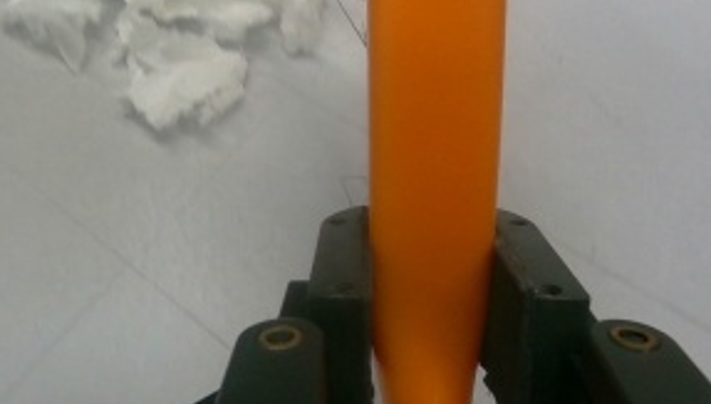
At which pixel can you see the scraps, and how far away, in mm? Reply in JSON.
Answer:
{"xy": [174, 11], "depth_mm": 248}

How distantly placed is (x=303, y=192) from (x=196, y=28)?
3.88 inches

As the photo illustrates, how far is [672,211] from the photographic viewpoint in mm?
180

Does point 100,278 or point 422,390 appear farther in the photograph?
point 100,278

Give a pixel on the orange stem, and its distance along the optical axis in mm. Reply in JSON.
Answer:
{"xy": [434, 174], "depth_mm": 86}

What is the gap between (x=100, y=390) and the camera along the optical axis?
174 mm

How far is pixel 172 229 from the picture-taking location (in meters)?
0.20

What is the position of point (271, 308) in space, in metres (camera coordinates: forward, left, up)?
(0.180, 0.028, -0.036)

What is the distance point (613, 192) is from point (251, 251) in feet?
0.42

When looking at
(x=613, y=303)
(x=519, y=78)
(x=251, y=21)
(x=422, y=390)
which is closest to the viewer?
(x=422, y=390)

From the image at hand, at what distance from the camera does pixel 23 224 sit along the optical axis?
206 millimetres

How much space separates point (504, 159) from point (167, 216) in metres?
0.12

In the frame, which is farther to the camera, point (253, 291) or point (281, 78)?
point (281, 78)

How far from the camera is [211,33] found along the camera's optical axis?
0.786ft

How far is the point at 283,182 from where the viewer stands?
0.661ft

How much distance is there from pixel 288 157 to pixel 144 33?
3.80 inches

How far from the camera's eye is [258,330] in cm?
7.3

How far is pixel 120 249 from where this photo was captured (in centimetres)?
19.6

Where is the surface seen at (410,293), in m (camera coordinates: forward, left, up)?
(0.090, -0.009, -0.015)
